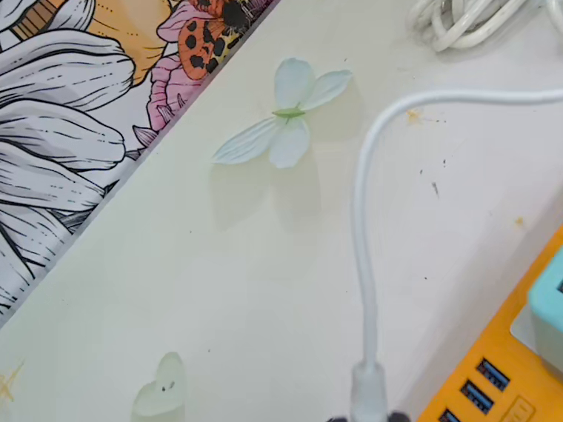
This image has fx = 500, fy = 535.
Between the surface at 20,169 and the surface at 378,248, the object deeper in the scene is the surface at 20,169.
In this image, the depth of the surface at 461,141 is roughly 28.0 cm.
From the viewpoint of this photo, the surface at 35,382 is 37.0 cm away.
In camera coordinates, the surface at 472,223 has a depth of 24.8 cm.
